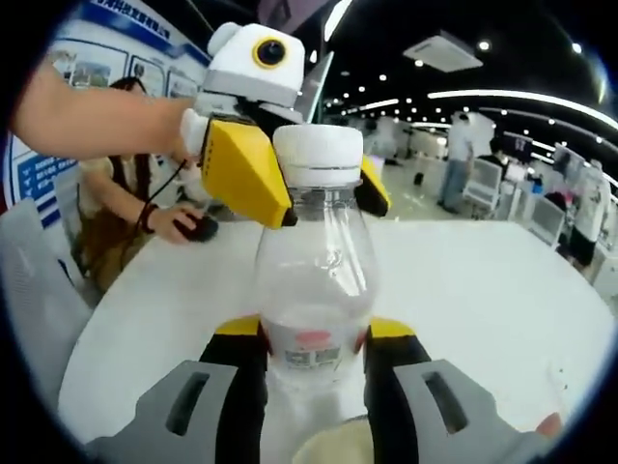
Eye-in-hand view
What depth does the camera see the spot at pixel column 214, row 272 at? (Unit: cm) 25.8 cm
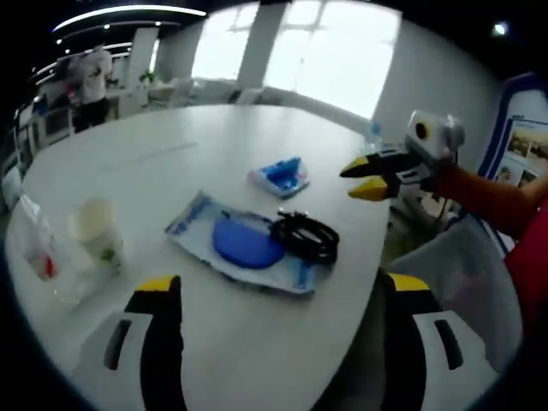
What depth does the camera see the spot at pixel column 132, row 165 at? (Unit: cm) 33.3 cm
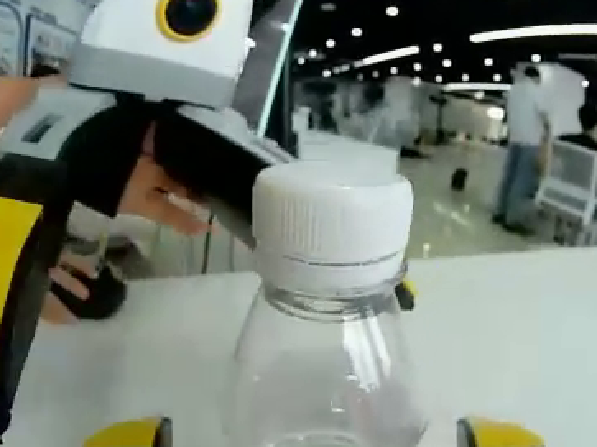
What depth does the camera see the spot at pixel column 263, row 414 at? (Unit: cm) 7.2 cm
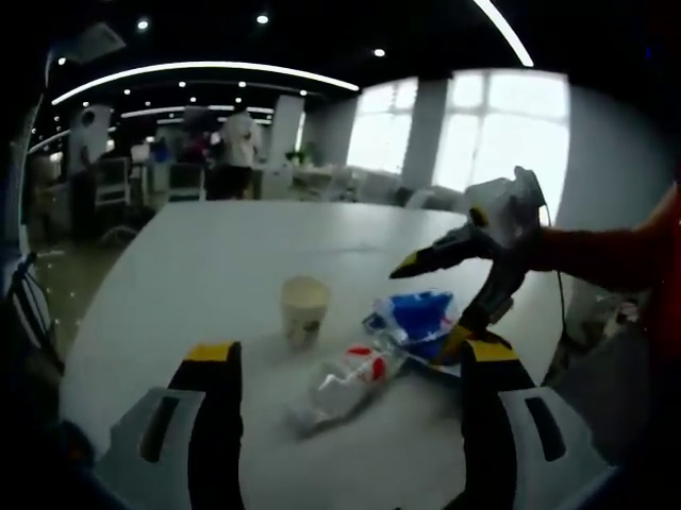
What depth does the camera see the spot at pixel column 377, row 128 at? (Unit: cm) 379.4 cm
